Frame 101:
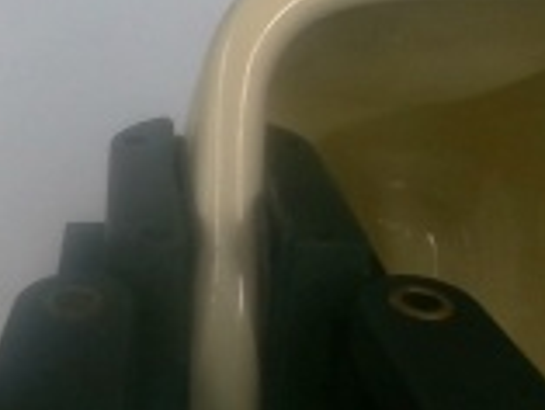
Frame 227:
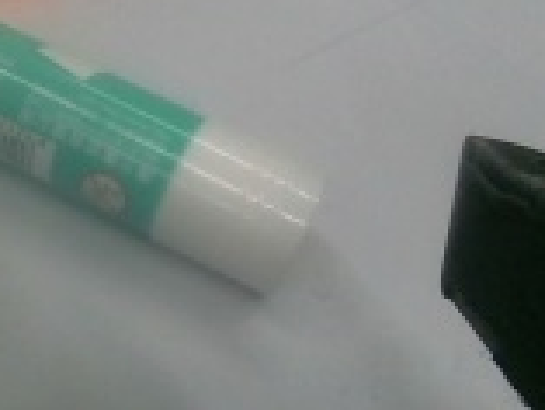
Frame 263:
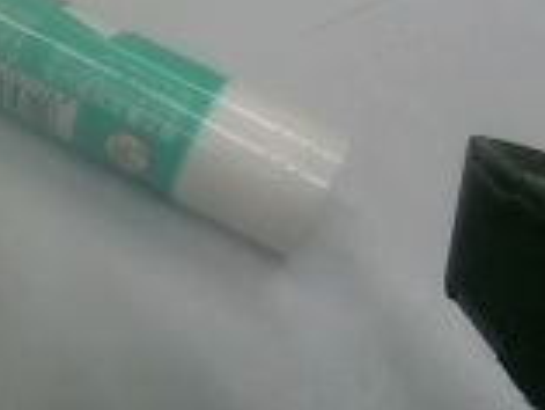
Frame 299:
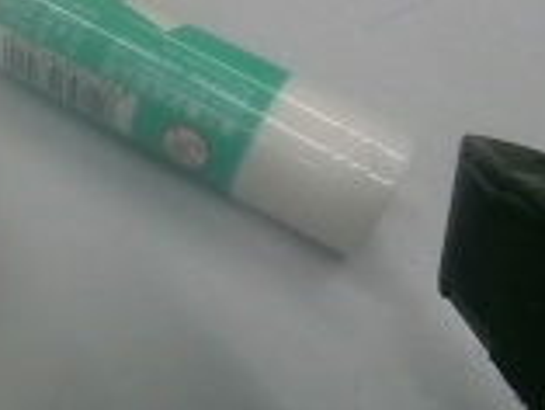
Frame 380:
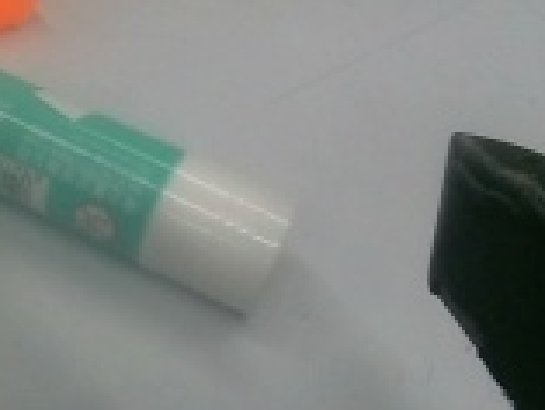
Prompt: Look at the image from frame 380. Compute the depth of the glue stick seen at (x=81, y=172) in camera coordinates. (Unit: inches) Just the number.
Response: 5.8

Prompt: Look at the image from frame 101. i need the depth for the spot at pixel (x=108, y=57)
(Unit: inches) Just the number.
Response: 7.3

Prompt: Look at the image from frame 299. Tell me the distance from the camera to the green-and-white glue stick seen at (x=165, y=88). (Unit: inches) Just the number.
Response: 5.3

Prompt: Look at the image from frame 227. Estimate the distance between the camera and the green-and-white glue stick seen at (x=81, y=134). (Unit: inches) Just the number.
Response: 5.3

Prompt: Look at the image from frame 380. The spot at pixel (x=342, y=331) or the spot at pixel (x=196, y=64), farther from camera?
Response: spot at pixel (x=196, y=64)

